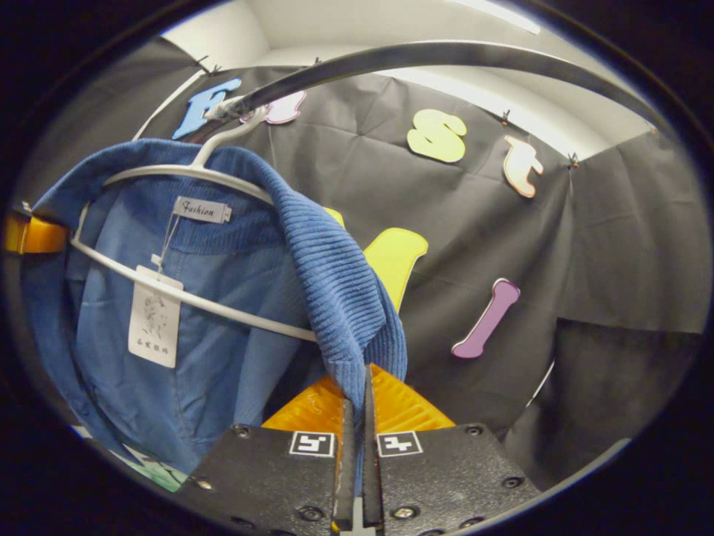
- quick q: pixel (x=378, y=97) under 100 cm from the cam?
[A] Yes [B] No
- A
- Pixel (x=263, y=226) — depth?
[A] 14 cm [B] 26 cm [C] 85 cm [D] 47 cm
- A
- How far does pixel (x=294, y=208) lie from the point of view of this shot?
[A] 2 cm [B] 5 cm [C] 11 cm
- C
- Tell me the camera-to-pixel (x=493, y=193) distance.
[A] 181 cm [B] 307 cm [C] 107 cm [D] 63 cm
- D
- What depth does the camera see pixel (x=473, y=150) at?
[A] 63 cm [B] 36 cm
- A
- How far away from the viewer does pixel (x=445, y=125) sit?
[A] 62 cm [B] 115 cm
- A
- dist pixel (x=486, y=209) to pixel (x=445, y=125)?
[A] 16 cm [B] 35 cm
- B
